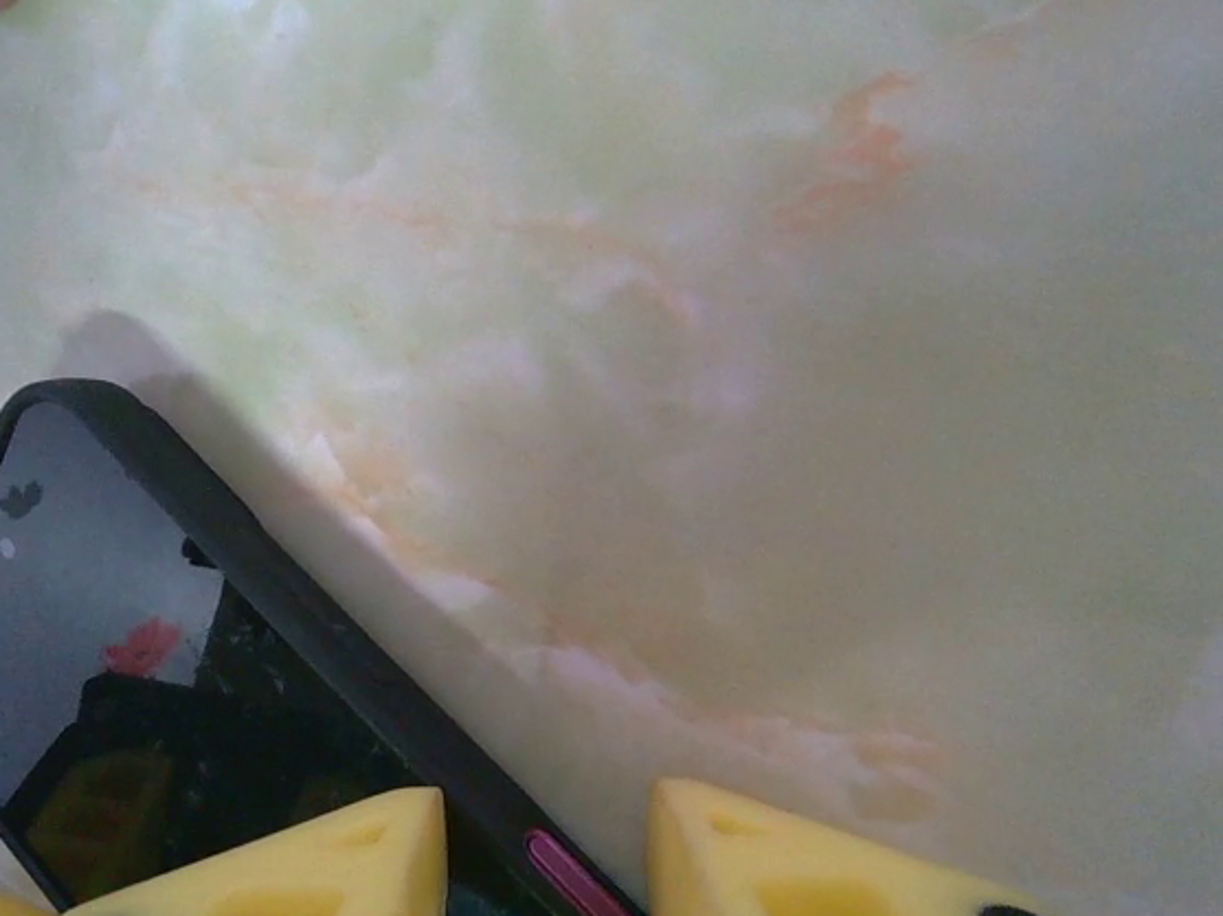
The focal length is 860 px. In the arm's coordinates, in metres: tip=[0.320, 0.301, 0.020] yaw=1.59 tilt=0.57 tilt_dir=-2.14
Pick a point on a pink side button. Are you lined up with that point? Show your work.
Pink side button: pixel (593, 895)
Where the gripper would land: (567, 805)
Gap right in the picture: about 0.005 m
Gap up in the picture: about -0.009 m
Picture right, in the arm's axes = (cos(yaw), sin(yaw)) = (cos(1.59), sin(1.59)) = (-0.019, 1.000)
Picture up, in the arm's axes = (-sin(yaw), cos(yaw)) = (-1.000, -0.019)
Move = gap right * picture right + gap up * picture up = 0.005 * (-0.019, 1.000) + (-0.009) * (-1.000, -0.019) = (0.009, 0.005) m
Target = tip + move = (0.320, 0.301) + (0.009, 0.005) = (0.329, 0.306) m
Distance to move = sqrt(0.009^2 + 0.005^2) = 0.010 m
Lined up (within 0.02 m)? 0.010 < 0.02, so yes
